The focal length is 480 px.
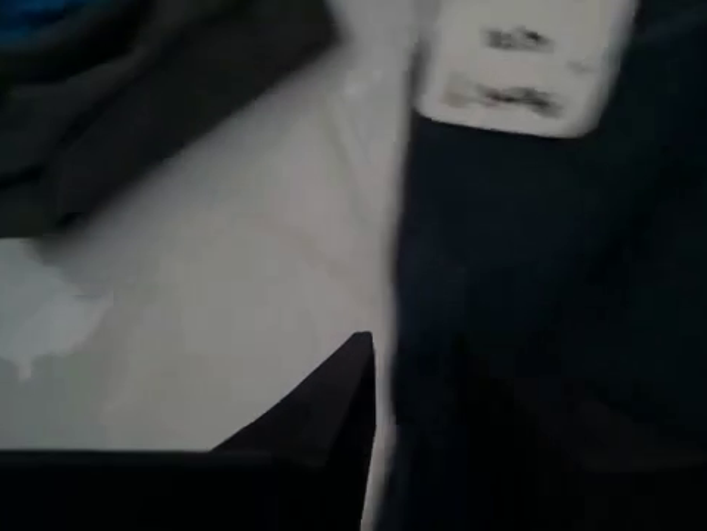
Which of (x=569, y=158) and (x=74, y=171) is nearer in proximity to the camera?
(x=569, y=158)

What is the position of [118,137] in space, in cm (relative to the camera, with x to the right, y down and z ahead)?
(-11.0, -6.0, 22.8)

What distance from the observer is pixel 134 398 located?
205 millimetres

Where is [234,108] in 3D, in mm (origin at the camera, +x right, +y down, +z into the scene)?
(-57, -76, 235)

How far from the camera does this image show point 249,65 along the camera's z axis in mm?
223

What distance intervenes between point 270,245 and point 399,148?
0.214ft

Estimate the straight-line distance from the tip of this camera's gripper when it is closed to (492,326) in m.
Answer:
0.021

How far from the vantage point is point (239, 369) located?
184mm

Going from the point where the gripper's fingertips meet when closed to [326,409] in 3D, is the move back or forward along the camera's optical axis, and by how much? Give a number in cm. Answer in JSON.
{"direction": "back", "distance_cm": 4.0}

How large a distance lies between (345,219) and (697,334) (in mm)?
118

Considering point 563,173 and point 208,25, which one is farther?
point 208,25

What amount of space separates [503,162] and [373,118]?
0.262 ft

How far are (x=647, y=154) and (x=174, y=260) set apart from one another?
19.1 centimetres

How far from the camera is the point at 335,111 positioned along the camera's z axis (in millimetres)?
207

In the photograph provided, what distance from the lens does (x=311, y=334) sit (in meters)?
0.173

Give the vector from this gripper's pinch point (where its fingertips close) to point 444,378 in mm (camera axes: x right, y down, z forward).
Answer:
(6, 8, 4)

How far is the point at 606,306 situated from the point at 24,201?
0.255 metres

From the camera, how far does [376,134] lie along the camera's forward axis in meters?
0.191

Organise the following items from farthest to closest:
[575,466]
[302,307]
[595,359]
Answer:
[302,307] → [595,359] → [575,466]

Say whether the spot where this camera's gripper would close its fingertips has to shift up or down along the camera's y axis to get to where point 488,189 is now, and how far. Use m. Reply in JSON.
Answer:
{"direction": "up", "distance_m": 0.040}

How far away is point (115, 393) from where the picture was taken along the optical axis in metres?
0.212

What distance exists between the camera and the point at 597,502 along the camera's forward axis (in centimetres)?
5.6

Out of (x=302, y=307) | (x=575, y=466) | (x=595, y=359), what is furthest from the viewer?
(x=302, y=307)

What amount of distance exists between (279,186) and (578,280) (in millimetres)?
132

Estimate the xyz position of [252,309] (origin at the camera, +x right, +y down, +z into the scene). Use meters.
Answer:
(-0.040, 0.017, 0.191)

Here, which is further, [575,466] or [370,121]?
[370,121]

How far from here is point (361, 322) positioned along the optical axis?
16.5cm
